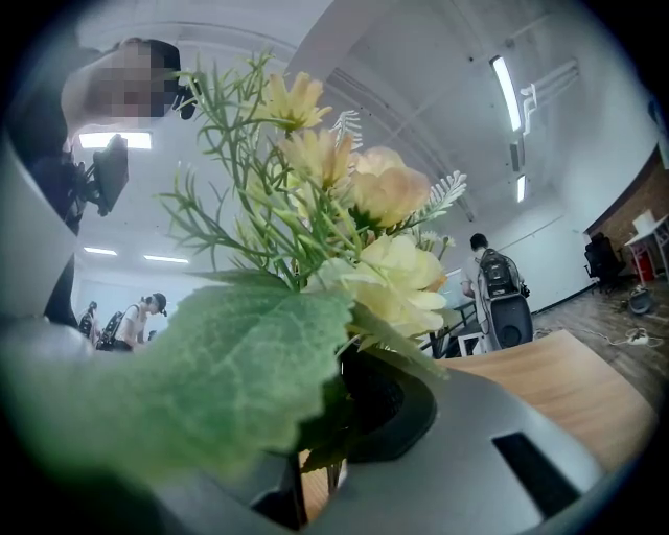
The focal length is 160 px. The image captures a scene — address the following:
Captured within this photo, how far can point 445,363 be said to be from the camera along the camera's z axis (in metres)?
0.716

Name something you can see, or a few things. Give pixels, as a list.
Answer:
- big leaf [226, 359]

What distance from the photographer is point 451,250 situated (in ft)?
15.734
